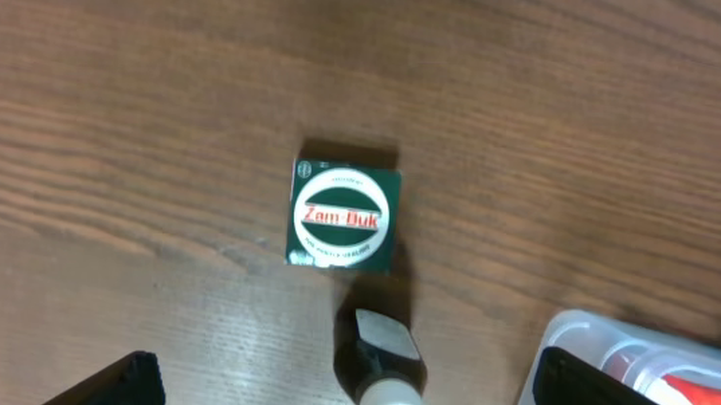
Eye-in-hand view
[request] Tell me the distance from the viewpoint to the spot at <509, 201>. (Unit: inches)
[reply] 11.4 inches
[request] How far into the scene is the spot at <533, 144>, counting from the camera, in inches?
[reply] 11.3 inches
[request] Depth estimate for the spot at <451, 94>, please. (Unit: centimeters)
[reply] 28.1 centimeters
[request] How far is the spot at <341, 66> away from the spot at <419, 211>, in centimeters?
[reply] 10.4 centimeters
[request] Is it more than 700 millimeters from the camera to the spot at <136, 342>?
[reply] no
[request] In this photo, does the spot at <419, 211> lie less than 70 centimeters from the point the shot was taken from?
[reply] yes
